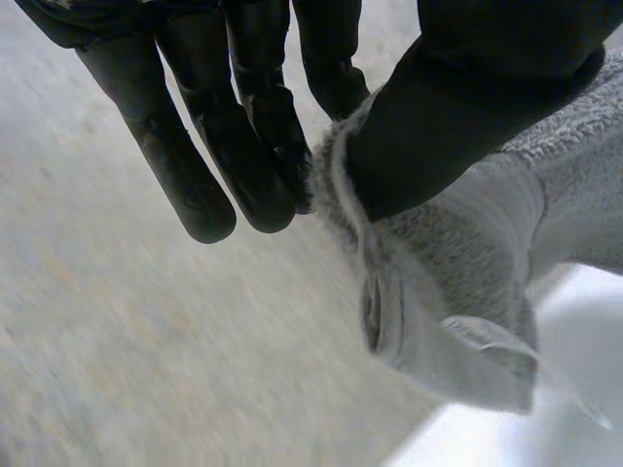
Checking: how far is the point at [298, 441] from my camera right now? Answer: The distance from the camera to the point at [298, 441] is 63.2cm.
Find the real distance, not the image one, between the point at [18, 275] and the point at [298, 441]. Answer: Between the point at [18, 275] and the point at [298, 441], the distance is 52.3cm.
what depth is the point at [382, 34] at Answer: From the viewpoint of this photo, the point at [382, 34] is 76.7cm away.
